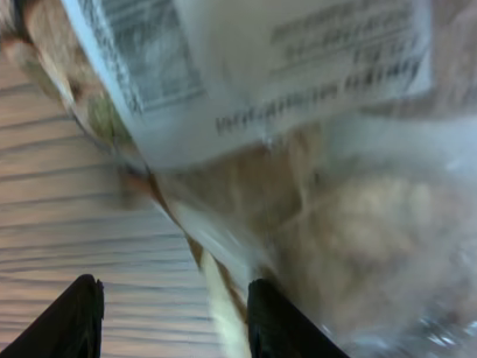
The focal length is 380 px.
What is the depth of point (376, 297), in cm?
10.6
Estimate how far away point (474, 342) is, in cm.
11.2
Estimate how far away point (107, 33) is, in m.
0.09
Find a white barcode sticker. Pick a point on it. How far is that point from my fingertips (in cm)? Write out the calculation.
Where the fingertips would meet: pixel (183, 297), depth ≈ 9.5 cm
White barcode sticker: pixel (246, 42), depth ≈ 8.5 cm
Ahead = object depth − fingertip depth = 8.5 − 9.5 = -1.0 cm
Right of the fingertips ≈ 1.4 cm
Down from the fingertips ≈ -6.1 cm
Straight-line distance = √(ahead² + right² + down²) = √((-1.0)² + 1.4² + (-6.1)²) = 6.3 cm
